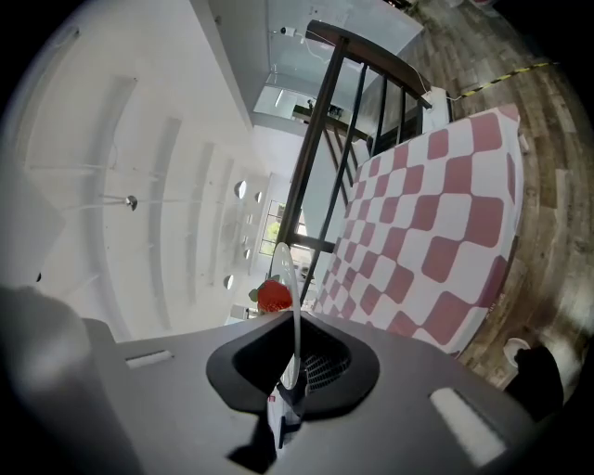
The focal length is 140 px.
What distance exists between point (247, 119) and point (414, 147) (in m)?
3.222

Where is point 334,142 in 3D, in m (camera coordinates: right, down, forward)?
(0.621, -1.624, 2.040)

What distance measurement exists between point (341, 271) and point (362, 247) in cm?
15.8

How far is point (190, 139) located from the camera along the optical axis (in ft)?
7.870

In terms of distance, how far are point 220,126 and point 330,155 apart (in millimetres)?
2432

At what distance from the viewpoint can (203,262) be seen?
436.7cm

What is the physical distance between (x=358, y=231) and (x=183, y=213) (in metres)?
4.133

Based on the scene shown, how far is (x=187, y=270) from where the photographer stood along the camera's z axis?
12.019ft

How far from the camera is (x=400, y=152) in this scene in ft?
1.128

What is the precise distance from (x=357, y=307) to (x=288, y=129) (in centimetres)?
359.6

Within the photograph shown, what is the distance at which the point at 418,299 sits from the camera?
22.3cm

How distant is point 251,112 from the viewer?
8.165ft

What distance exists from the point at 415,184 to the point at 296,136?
11.228 ft

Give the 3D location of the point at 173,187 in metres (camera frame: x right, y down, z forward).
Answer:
(-2.816, -1.163, 2.456)

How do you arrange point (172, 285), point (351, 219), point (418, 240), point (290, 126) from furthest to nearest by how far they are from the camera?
point (172, 285), point (290, 126), point (351, 219), point (418, 240)

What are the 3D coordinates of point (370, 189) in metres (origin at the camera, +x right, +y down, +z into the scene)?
(0.283, -0.191, 0.489)

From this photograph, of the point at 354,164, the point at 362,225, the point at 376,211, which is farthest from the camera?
the point at 354,164

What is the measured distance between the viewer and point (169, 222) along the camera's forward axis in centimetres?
263.4

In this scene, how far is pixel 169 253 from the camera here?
2832mm

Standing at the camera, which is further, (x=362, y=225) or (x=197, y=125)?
(x=197, y=125)

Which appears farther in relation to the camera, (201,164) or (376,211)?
(201,164)

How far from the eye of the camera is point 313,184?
2.155m
